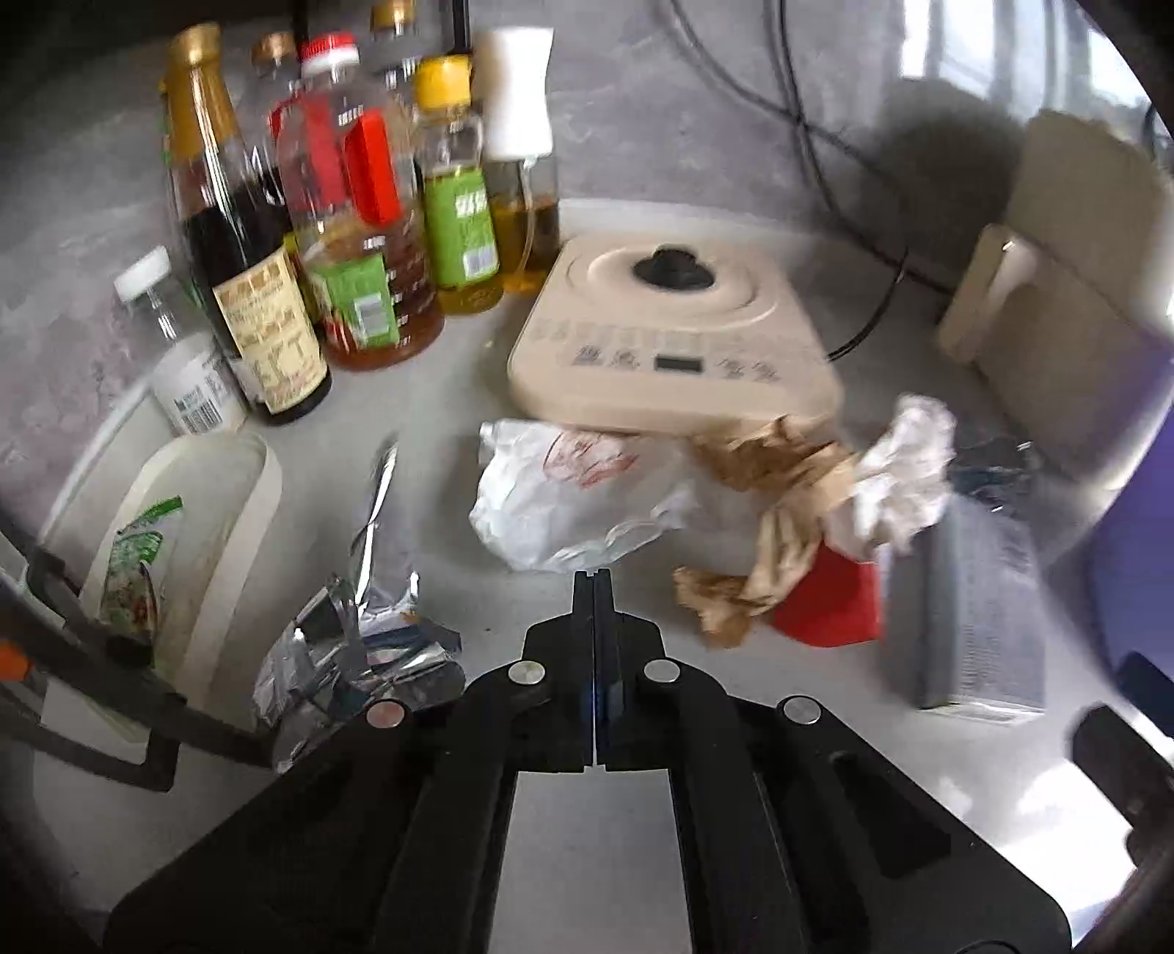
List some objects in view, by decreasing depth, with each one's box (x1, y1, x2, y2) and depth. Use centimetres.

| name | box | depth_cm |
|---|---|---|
| white spray bottle | [473, 27, 560, 292] | 27.4 |
| beige induction cooker | [508, 233, 842, 435] | 23.4 |
| white plastic bag | [470, 419, 701, 573] | 17.9 |
| crumpled white tissue | [825, 394, 956, 562] | 15.9 |
| red paper piece | [771, 543, 882, 647] | 13.2 |
| crumpled brown paper | [674, 418, 855, 647] | 12.6 |

